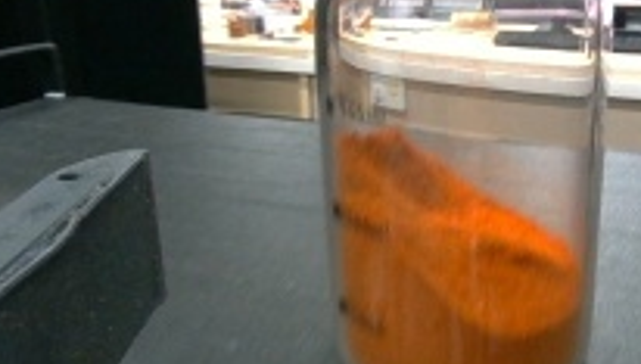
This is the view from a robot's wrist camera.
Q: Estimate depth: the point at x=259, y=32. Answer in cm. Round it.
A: 193 cm
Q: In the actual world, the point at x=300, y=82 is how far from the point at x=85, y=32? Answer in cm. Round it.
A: 54 cm
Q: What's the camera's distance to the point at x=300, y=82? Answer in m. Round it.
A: 1.79 m
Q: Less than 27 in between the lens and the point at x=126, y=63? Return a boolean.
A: false
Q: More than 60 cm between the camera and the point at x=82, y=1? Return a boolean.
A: true
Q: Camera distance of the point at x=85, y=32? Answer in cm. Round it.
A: 149 cm
